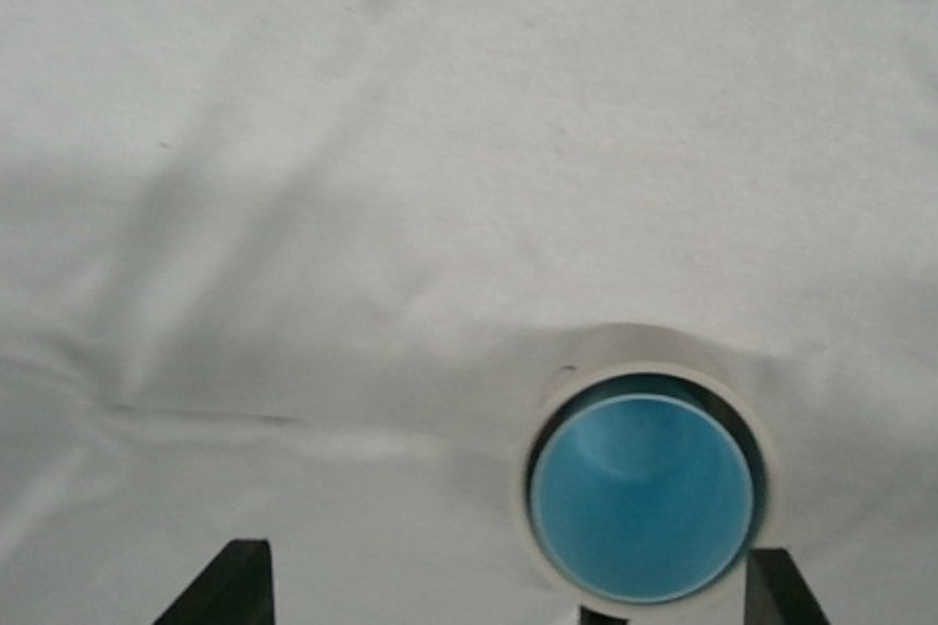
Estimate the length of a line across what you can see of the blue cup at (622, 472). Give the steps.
Physical span: about 8.0 cm
Edges: (561, 411), (724, 574)
Span in pixels = sqrt((724 - 561)^2 + (574 - 411)^2) = 231 px
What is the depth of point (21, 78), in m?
0.36
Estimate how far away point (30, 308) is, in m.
0.37
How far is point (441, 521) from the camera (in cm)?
37.7
